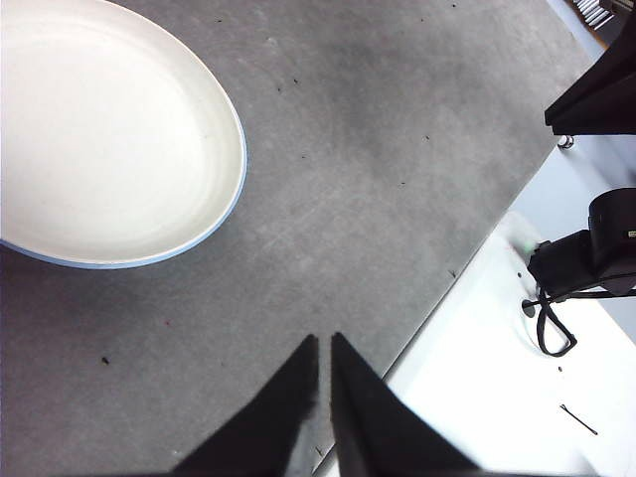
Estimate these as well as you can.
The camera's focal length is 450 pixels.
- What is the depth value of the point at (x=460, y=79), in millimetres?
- About 586 mm
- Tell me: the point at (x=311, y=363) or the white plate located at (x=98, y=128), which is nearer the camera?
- The point at (x=311, y=363)
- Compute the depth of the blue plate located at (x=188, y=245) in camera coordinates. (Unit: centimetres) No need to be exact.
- About 28 cm
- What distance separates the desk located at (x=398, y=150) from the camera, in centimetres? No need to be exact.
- About 48 cm
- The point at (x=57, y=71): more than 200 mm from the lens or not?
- Yes
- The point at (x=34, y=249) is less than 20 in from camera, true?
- Yes
